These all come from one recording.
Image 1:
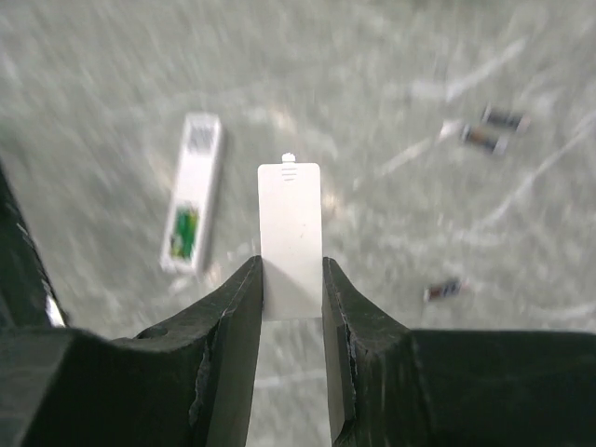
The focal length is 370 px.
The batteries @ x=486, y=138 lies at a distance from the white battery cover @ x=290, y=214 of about 29 centimeters.
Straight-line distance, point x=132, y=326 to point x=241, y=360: 30 centimeters.
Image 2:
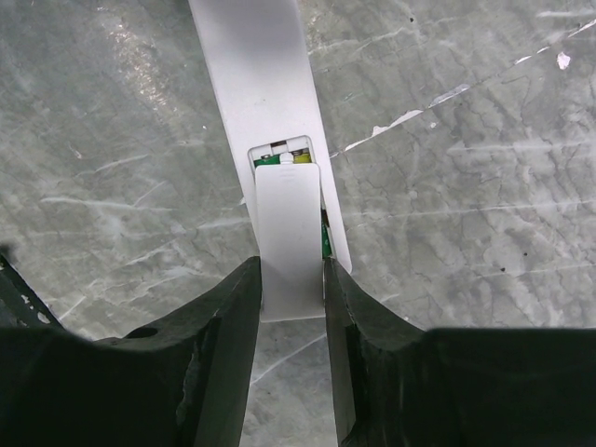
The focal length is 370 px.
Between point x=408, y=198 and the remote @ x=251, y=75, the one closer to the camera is the remote @ x=251, y=75.
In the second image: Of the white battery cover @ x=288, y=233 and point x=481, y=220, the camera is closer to the white battery cover @ x=288, y=233.
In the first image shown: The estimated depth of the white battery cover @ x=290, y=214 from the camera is 14 centimeters.
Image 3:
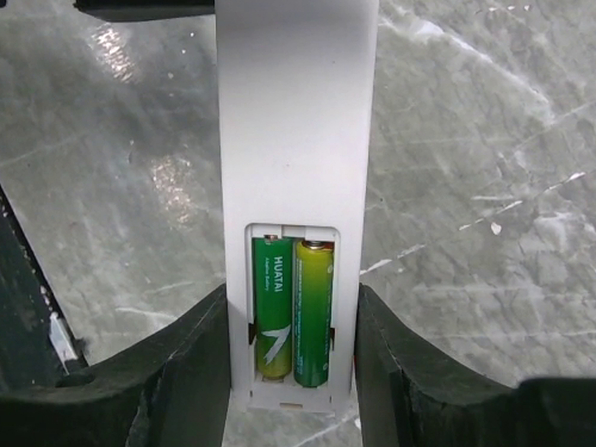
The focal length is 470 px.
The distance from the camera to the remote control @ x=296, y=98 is 11 centimeters.
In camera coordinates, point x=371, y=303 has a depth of 12 centimeters.
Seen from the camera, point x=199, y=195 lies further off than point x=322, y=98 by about 17 centimeters.
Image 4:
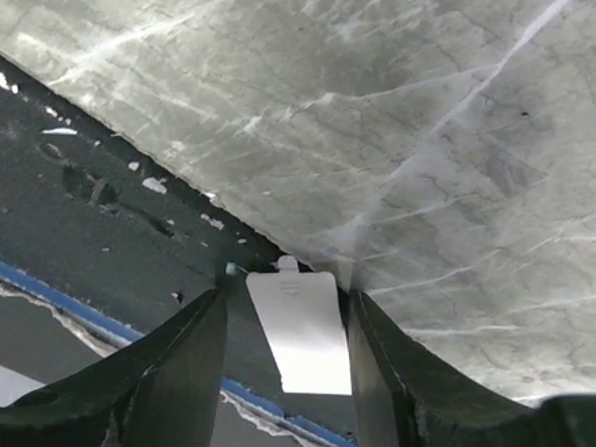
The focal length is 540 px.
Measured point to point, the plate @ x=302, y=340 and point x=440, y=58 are 9 centimeters apart.
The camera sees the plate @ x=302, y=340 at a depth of 16 centimeters.
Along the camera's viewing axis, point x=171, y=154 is 12 centimeters out.
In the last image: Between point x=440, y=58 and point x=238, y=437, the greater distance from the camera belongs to point x=238, y=437.
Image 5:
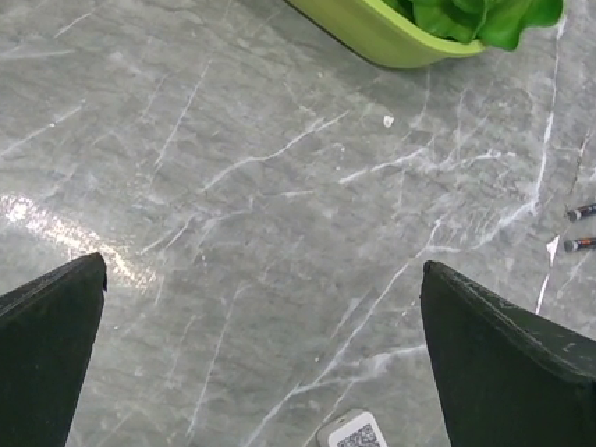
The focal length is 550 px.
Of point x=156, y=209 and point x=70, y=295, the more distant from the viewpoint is point x=156, y=209.
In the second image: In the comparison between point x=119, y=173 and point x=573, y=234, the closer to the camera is point x=119, y=173.
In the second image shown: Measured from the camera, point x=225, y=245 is 17 centimeters away.
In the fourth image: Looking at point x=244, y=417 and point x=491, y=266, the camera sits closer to point x=491, y=266.
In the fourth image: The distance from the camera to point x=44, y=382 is 20 centimeters.
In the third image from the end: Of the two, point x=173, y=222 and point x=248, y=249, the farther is point x=173, y=222.
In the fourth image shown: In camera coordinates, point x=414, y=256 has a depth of 13 centimeters.
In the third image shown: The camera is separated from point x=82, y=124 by 27 centimeters.
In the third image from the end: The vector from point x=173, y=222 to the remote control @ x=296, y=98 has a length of 19 centimeters.
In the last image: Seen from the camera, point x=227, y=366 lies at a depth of 35 centimeters.
